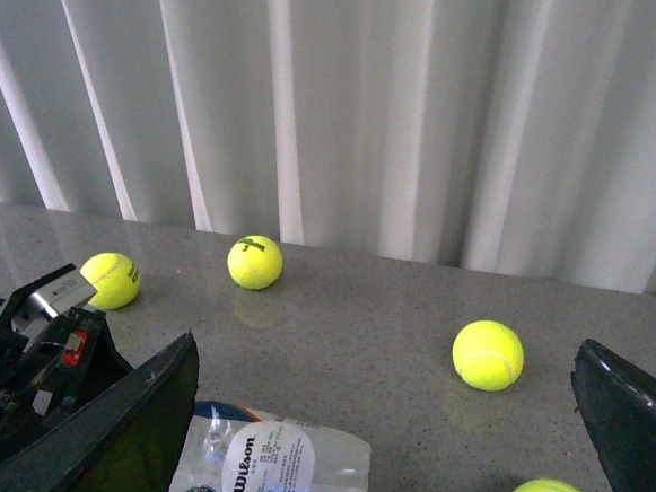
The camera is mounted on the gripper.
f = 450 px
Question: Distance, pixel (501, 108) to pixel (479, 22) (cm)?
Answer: 10.1

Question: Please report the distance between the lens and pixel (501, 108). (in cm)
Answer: 53.1

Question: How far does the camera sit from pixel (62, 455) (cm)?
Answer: 6.6

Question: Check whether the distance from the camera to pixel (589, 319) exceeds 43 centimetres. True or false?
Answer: true

